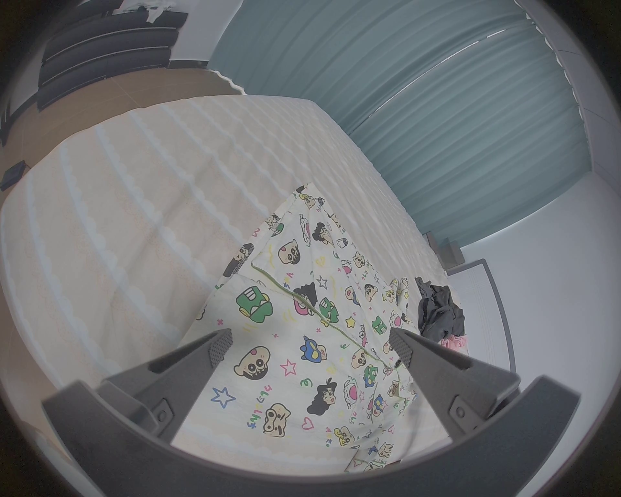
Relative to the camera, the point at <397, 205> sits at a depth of 103.3 cm.
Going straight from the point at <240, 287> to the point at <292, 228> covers 15.0 cm.
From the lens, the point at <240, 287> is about 19.8 cm away.
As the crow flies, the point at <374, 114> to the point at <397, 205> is 75.9 cm.
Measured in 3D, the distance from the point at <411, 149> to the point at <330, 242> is 134.5 cm.
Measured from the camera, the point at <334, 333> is 27.5 cm away.
